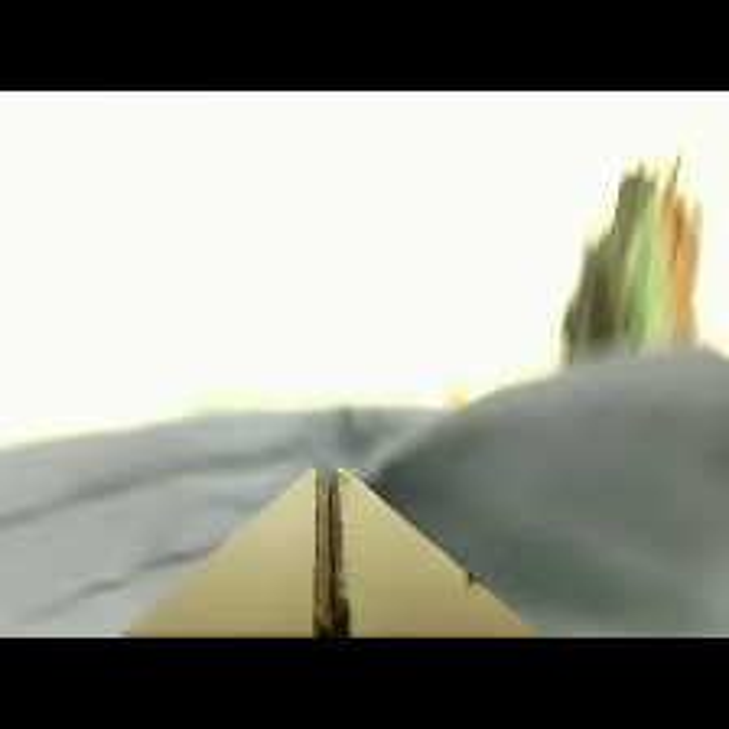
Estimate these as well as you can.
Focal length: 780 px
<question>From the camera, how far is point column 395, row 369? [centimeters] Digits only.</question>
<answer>50.3</answer>
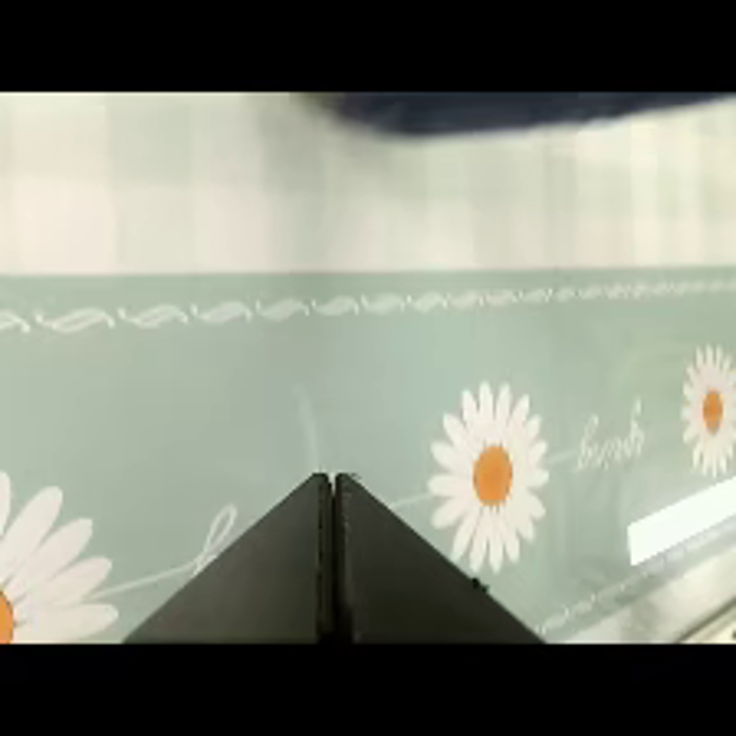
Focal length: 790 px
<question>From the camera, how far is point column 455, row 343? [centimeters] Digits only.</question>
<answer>46.3</answer>
